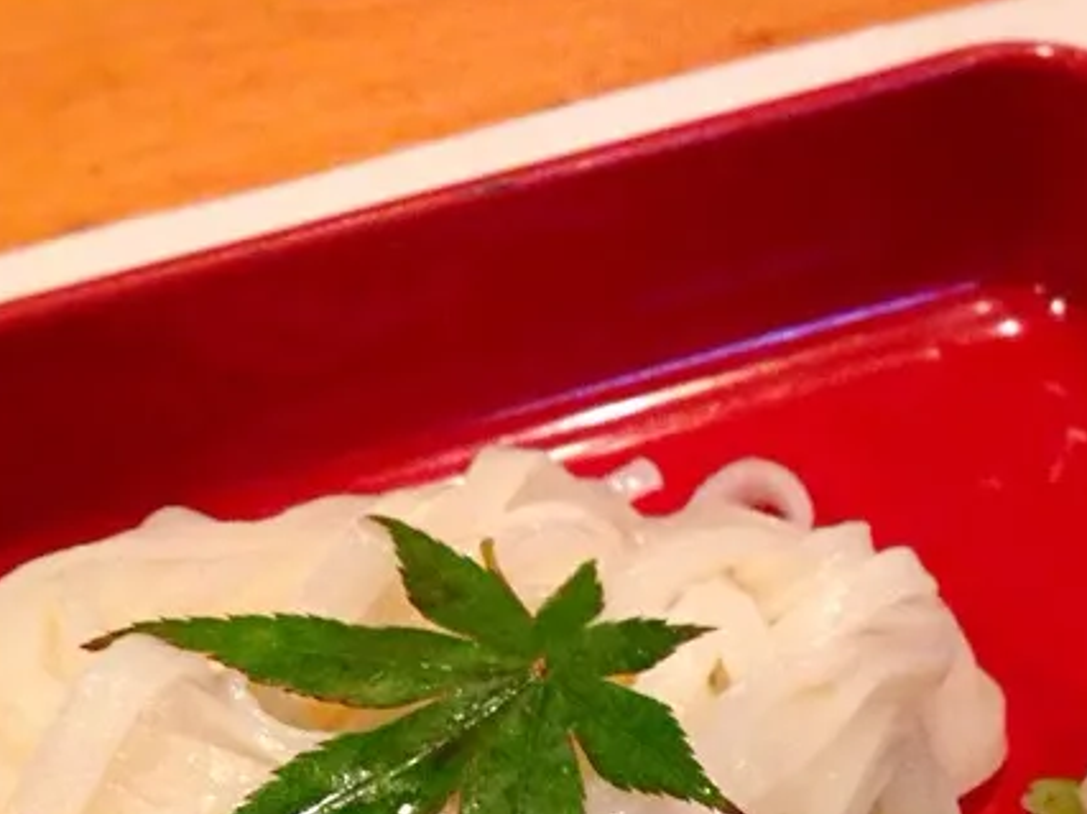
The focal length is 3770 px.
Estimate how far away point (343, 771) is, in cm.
35.8
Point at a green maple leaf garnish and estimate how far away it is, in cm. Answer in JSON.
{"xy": [445, 738], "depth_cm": 36.0}
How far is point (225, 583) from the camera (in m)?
0.39
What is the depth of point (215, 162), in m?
0.47
